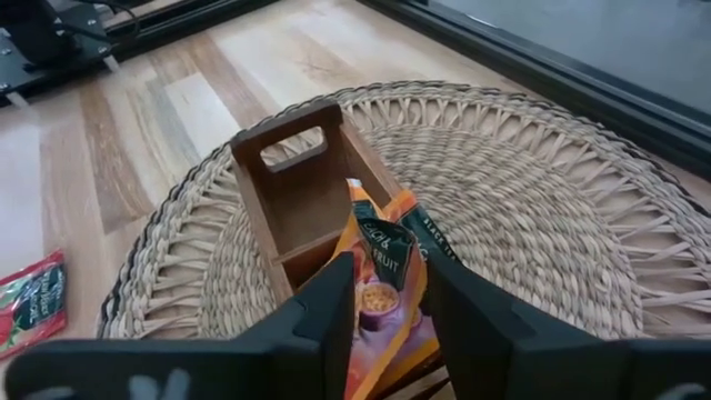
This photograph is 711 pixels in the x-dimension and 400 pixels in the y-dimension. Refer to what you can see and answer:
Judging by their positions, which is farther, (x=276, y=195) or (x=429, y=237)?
(x=276, y=195)

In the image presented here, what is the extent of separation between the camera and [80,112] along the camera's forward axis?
0.39 metres

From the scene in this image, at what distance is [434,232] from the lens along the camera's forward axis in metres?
0.15

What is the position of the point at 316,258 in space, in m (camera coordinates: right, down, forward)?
(-0.020, 0.027, 0.174)

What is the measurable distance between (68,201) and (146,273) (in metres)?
0.13

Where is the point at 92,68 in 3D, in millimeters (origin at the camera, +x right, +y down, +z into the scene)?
(-322, -163, 436)

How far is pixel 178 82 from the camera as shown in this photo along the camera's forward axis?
15.84 inches

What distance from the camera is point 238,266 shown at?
9.14 inches

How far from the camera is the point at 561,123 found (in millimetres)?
275

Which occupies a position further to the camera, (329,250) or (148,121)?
(148,121)

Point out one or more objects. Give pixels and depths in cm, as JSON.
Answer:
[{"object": "brown wooden tray", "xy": [291, 195], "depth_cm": 24.8}, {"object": "orange tea sachet", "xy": [381, 267], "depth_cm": 12.6}]

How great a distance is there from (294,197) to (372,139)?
0.278 feet

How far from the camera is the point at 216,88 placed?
385 mm

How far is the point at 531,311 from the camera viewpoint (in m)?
0.07

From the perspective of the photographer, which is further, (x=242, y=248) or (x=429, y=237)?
(x=242, y=248)

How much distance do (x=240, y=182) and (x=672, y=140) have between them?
282mm

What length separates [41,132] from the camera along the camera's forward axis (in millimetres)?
373

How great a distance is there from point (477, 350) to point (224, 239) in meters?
0.21
